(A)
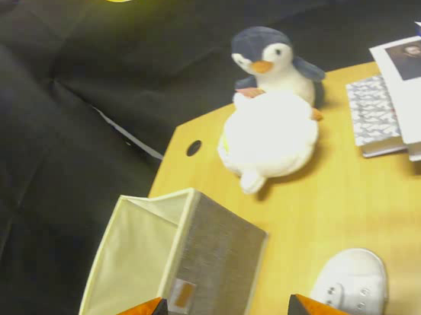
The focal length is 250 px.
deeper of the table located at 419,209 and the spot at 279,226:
the spot at 279,226
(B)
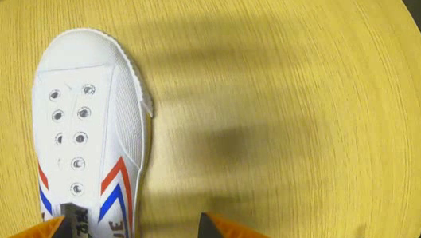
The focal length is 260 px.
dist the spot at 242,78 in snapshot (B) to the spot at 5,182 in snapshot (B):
25.8 cm
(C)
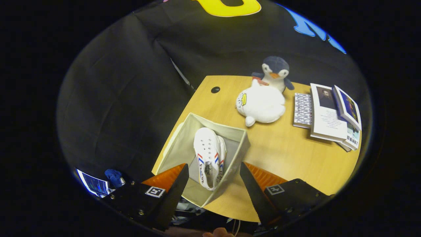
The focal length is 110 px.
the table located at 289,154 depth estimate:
30.7 cm
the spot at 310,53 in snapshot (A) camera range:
51.7 cm
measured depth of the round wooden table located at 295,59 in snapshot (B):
24.2 cm
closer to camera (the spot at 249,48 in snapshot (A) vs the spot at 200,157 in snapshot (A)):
the spot at 249,48 in snapshot (A)
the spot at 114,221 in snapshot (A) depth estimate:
38.0 cm
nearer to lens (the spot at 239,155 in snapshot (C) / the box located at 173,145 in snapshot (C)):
the spot at 239,155 in snapshot (C)
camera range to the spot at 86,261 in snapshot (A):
86.3 cm
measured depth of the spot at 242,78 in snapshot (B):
23.2 cm
